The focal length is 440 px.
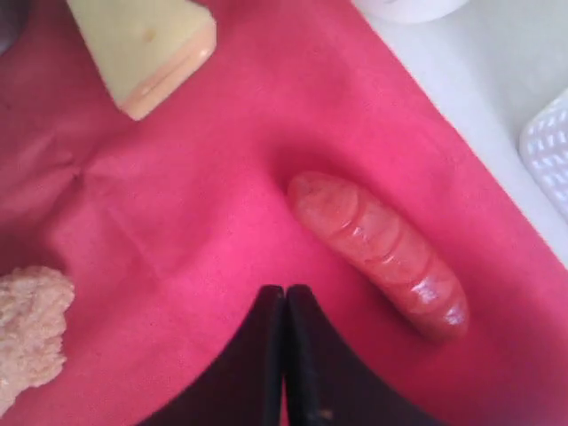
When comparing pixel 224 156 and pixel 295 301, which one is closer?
pixel 295 301

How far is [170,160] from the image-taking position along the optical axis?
19.0 cm

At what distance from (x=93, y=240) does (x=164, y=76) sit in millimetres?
75

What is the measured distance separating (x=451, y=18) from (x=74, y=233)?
196 millimetres

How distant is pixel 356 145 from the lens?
0.632 feet

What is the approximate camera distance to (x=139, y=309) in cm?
18.5

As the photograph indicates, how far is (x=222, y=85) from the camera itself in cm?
19.3

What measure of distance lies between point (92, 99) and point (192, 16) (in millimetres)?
59

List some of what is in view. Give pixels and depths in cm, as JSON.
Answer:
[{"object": "sausage", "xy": [382, 256], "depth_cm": 17.0}]

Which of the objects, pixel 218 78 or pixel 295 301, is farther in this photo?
pixel 218 78

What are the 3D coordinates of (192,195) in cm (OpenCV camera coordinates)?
(-3.9, 0.0, 18.9)

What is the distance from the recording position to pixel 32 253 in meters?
0.18

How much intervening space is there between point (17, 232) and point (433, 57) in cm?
19.9

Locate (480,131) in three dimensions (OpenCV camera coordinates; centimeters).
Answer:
(9.3, -3.0, 20.6)

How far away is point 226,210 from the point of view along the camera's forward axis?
7.48 inches

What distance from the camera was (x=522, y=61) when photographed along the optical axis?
21.0cm

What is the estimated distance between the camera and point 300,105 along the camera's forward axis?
19.3 centimetres

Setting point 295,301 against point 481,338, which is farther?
point 481,338
